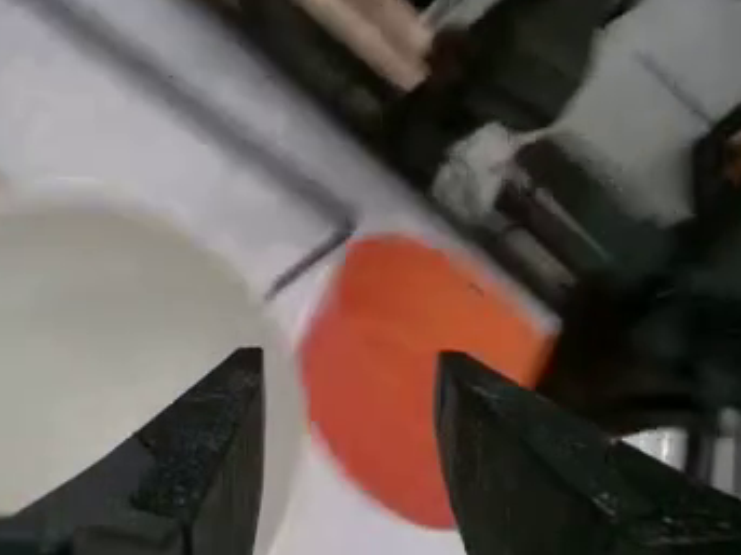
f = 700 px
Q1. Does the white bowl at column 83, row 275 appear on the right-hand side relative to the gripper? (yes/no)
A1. No.

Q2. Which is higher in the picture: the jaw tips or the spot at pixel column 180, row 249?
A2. The spot at pixel column 180, row 249.

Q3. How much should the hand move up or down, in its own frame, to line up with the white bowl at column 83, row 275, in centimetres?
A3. down 4.2

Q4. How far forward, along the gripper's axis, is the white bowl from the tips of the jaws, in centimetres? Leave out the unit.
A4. 14.9

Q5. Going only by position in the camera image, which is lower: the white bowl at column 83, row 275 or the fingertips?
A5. The fingertips.

